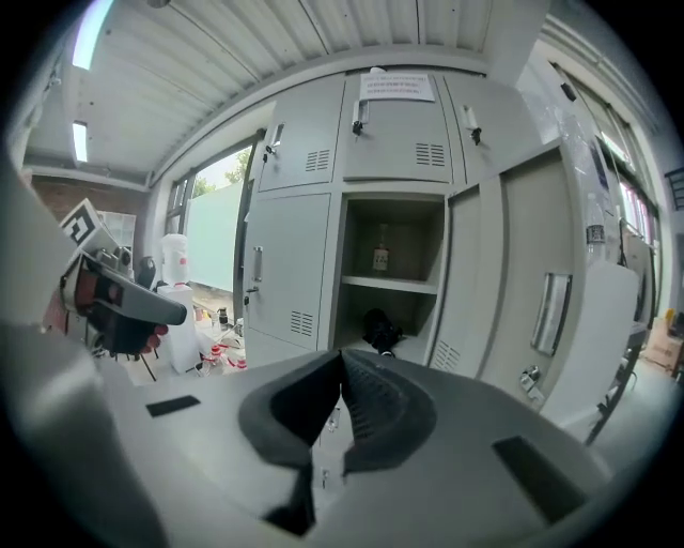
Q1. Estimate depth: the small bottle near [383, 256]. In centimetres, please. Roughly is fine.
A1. Close to 59 cm.

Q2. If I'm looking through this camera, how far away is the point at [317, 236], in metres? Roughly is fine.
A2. Around 0.39 m.

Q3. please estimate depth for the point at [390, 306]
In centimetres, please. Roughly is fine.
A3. The point at [390, 306] sits about 73 cm away.

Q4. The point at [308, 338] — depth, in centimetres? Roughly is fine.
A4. That's 42 cm.

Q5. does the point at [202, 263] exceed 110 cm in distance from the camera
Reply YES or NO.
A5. YES

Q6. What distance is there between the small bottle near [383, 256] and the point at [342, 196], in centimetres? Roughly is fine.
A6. It comes to 29 cm.

